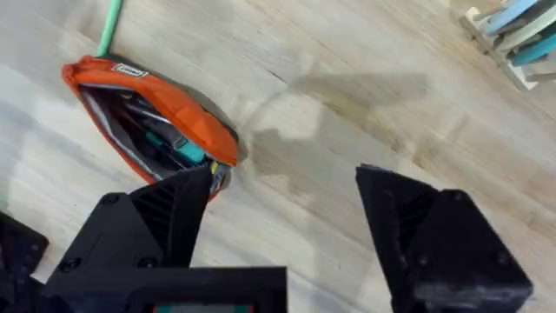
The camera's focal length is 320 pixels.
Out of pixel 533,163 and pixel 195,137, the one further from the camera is pixel 533,163.
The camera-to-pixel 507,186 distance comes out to 43.1 cm.
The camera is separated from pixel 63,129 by 43.9 cm.
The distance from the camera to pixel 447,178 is 43.2 cm.
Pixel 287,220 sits 45.1 cm from the camera.
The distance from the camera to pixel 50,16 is 41.4 cm.
